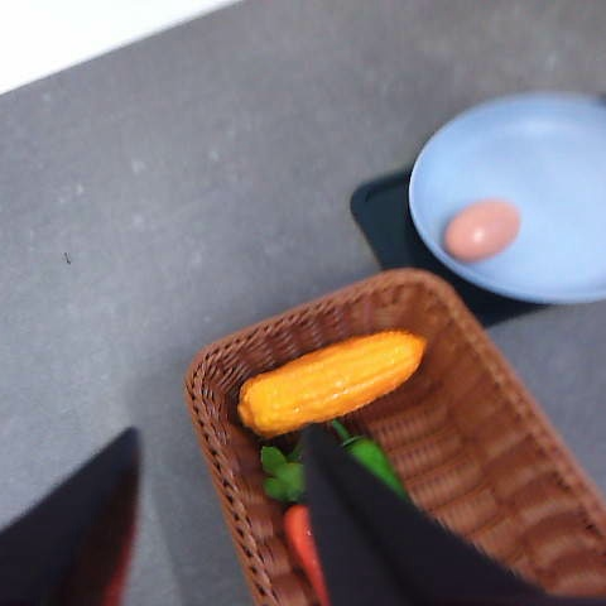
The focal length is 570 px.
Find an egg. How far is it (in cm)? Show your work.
Location: (482, 227)
Edge pixels: (445, 248), (518, 212)
Span in pixels = √((518 − 445)² + (248 − 212)²) = 81 px
Physical span ≈ 6.5 cm
Distance = focal length × physical span ÷ span in pixels = 570 × 6.5 ÷ 81 = 45.7 cm
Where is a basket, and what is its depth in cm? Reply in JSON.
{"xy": [477, 455], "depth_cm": 38.5}
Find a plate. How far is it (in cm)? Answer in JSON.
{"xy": [538, 150], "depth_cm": 50.6}
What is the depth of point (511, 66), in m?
0.568
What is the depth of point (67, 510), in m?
0.089
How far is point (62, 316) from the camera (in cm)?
53.3
